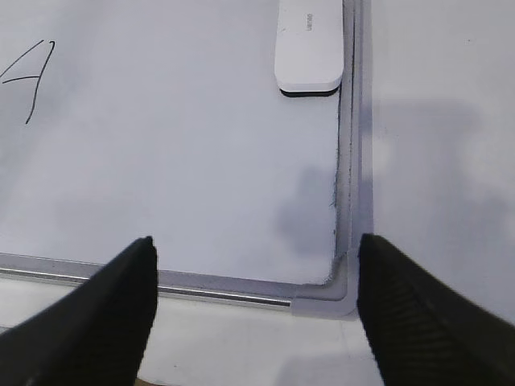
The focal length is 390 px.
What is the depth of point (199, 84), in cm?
39.7
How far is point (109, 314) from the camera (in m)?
0.087
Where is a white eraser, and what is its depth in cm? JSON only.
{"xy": [310, 26], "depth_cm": 37.3}
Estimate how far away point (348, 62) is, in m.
0.381
